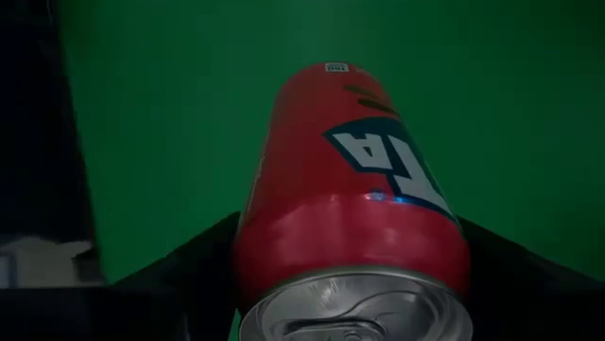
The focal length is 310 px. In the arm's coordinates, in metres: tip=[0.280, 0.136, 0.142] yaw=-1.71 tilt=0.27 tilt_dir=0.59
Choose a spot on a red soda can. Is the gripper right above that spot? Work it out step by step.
Red soda can: pixel (350, 189)
Spot straight below the gripper: (334, 223)
Offset right in the picture: about 0.006 m
Offset up in the picture: about 0.020 m
Picture right, in the arm's axes = (cos(yaw), sin(yaw)) = (cos(-1.71), sin(-1.71)) = (-0.139, -0.990)
Picture up, in the arm's axes = (-sin(yaw), cos(yaw)) = (0.990, -0.139)
Move = offset right * picture right + offset up * picture up = 0.006 * (-0.139, -0.990) + 0.020 * (0.990, -0.139) = (0.019, -0.009) m
New position = tip + move = (0.280, 0.136) + (0.019, -0.009) = (0.299, 0.127) m
Length of the move = sqrt(0.019^2 + (-0.009)^2) = 0.021 m
Lined up (within 0.02 m)? 0.021 >= 0.02, so no
